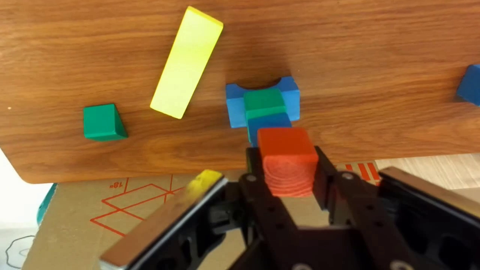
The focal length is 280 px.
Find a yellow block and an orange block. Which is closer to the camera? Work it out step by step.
Yellow block: at (200, 28), depth ≈ 21.0 cm
Orange block: at (285, 145), depth ≈ 15.7 cm
Compare the depths: 15.7 < 21.0
Closer to the camera: orange block
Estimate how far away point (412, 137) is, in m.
0.29
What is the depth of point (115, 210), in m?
0.30
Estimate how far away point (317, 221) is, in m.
0.28
